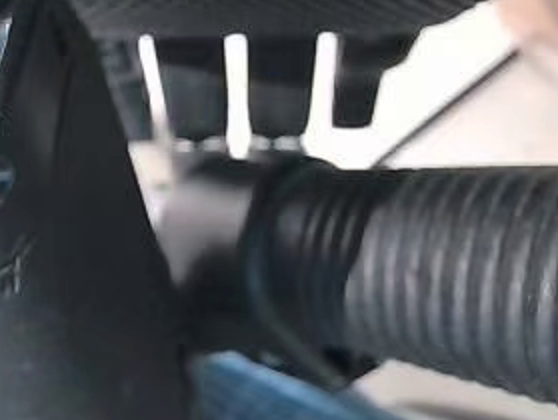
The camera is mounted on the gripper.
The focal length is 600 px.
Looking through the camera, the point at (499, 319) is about 3.1 in away.
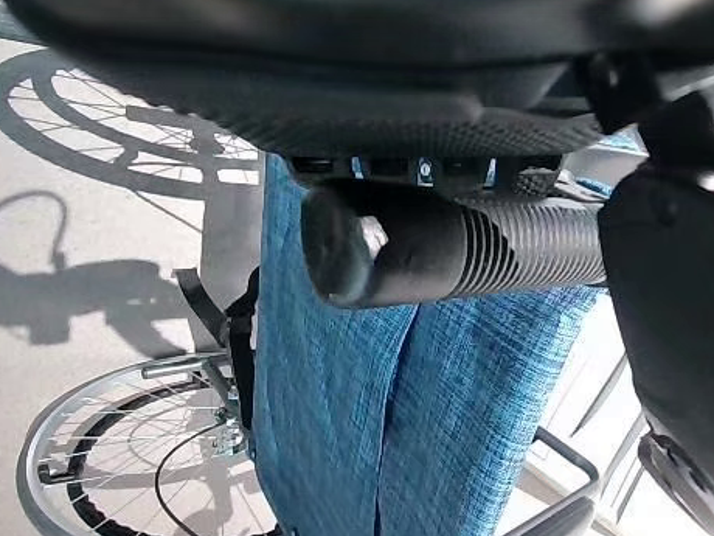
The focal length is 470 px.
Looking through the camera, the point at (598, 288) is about 6.4 in away.
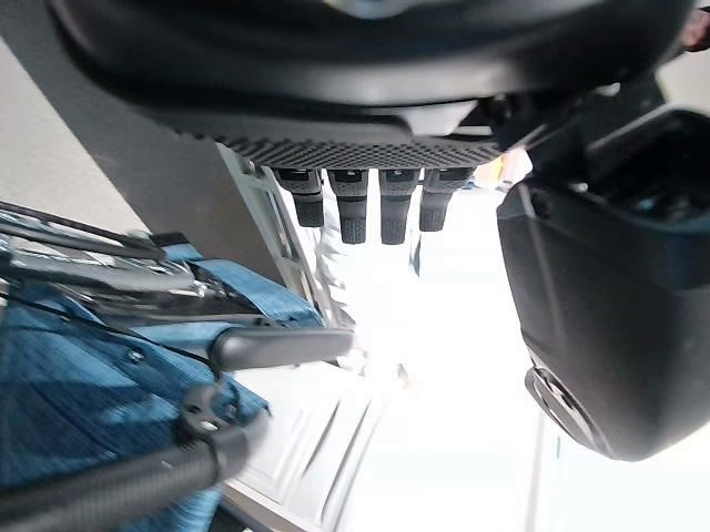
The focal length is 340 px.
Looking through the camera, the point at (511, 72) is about 2.0 in away.
